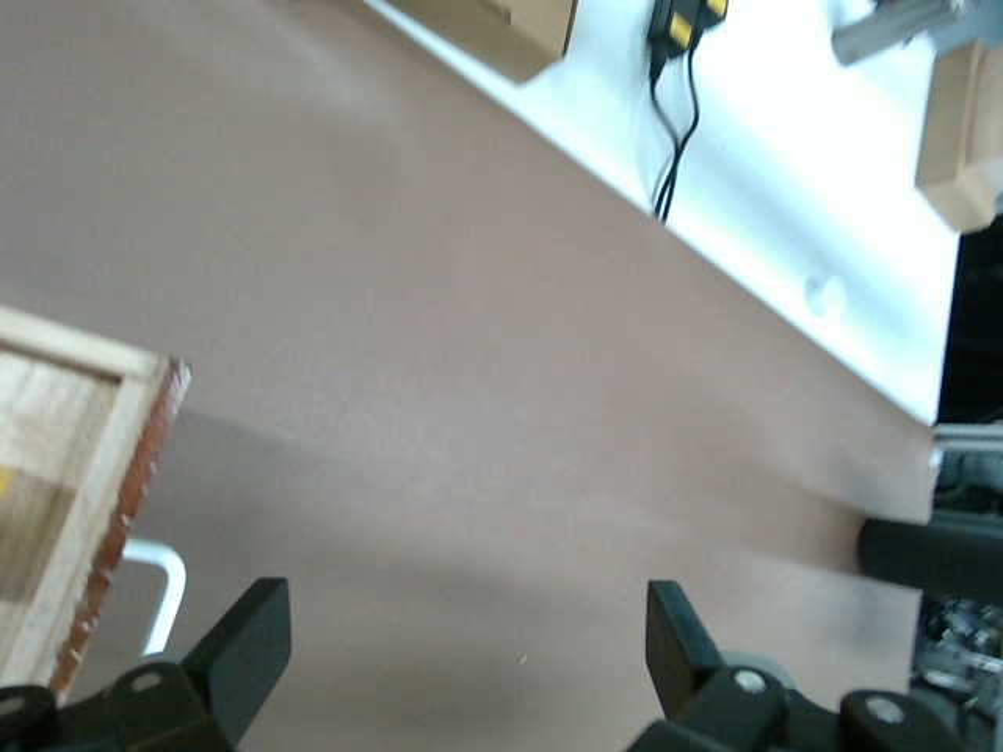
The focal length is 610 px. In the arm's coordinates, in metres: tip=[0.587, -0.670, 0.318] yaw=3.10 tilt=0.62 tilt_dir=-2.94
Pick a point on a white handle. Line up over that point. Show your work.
White handle: at (144, 552)
Spot straight below the gripper: (236, 494)
Gap right in the picture ~ -0.057 m
Gap up in the picture ~ -0.033 m
Picture right, in the arm's axes = (cos(yaw), sin(yaw)) = (cos(3.10), sin(3.10)) = (-0.999, 0.042)
Picture up, in the arm's axes = (-sin(yaw), cos(yaw)) = (-0.042, -0.999)
Move = gap right * picture right + gap up * picture up = -0.057 * (-0.999, 0.042) + (-0.033) * (-0.042, -0.999) = (0.058, 0.031) m
Goal = tip + move = (0.587, -0.670) + (0.058, 0.031) = (0.645, -0.639) m
Length of the move = sqrt(0.058**2 + 0.031**2) = 0.066 m
Lined up to begin with (within 0.02 m)? 0.066 >= 0.02, so no
